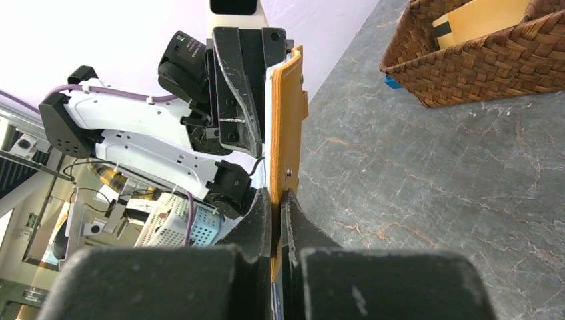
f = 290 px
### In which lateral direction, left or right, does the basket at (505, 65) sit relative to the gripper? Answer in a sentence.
In the photo, the basket at (505, 65) is found to the right of the gripper.

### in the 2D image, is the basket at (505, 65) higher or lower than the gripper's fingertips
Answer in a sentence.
The basket at (505, 65) is higher in the 2D image.

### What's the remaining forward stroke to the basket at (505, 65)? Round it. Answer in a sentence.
Along the gripper's pointing direction, the basket at (505, 65) lies ahead of the fingertips by 12 cm.

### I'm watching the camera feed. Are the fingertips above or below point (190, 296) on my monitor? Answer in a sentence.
In the picture, the fingertips are above point (190, 296).

